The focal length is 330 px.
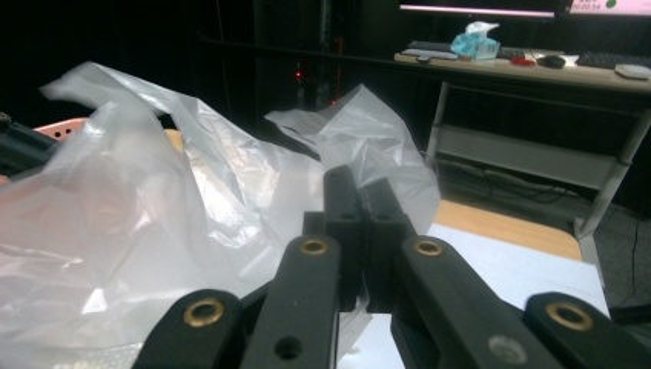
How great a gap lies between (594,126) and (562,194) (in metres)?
0.46

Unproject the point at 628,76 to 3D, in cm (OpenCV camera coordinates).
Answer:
(86.3, -30.7, 94.3)

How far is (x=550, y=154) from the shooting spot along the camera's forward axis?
1.44 m

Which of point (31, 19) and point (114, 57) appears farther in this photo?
point (114, 57)

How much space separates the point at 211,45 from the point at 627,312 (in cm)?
179.1

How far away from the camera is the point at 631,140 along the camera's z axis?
122.2 cm

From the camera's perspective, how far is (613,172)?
1291mm

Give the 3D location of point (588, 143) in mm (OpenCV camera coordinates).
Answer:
(1085, -166, 1361)

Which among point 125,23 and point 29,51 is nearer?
point 29,51

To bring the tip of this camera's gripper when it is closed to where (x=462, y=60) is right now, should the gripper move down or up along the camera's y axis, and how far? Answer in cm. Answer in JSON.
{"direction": "up", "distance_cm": 42.4}

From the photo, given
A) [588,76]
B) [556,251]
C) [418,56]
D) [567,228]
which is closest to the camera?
[556,251]

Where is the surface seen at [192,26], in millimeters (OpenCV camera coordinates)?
(-565, -672, 1419)

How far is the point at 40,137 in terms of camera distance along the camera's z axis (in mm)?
221

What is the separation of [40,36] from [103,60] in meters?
0.20

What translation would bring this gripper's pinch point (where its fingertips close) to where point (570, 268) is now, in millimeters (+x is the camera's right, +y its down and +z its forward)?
(264, 87, 256)

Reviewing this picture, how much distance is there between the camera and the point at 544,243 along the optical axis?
16.76 inches

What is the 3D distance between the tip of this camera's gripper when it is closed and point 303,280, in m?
0.05

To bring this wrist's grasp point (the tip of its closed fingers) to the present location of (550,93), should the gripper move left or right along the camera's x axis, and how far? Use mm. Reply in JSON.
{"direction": "right", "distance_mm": 617}

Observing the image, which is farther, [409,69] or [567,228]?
[567,228]

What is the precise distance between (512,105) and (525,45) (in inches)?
9.84

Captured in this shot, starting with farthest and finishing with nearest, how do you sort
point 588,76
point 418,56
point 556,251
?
point 418,56, point 588,76, point 556,251

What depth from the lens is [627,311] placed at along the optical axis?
1.05 metres

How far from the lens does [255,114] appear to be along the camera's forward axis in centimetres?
174.6

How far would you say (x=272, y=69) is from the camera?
67.60 inches

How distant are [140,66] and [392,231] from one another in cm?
157.7

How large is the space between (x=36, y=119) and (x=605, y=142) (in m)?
2.09

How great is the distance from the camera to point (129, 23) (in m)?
1.28
